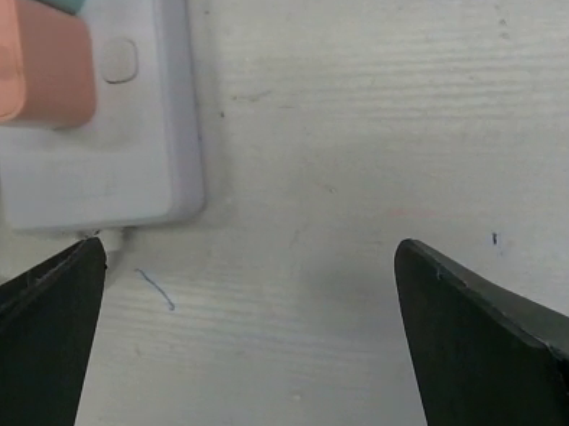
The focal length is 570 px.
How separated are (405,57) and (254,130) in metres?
0.063

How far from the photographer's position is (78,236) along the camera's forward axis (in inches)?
9.64

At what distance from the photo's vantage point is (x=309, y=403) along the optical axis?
22.8 centimetres

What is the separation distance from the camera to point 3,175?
0.727 ft

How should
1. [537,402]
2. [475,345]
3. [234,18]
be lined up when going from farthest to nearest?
[234,18]
[475,345]
[537,402]

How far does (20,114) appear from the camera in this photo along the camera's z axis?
173mm

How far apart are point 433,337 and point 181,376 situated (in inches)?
5.79

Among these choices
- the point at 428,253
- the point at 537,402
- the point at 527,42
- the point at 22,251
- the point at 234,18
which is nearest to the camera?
the point at 537,402

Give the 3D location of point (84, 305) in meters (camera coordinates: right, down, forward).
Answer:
(-0.047, 0.022, 0.131)

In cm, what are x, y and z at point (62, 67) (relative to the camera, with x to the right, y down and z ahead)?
(-7.6, -5.0, 18.8)

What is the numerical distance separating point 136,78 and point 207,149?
0.041 m

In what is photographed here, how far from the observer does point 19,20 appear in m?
0.169

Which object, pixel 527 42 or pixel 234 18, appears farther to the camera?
pixel 234 18

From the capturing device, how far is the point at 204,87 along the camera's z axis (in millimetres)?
229

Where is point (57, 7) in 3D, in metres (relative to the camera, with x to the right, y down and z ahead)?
(-0.081, -0.073, 0.195)

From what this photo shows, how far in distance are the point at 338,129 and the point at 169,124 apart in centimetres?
6.4

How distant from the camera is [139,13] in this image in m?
0.205

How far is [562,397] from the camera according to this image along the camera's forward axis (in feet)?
0.236

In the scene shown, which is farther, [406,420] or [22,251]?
[22,251]

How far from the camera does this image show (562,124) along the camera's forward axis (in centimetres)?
19.9

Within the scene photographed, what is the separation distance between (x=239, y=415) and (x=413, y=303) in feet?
0.417

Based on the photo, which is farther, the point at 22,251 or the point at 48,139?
the point at 22,251

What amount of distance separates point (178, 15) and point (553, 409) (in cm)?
19.3
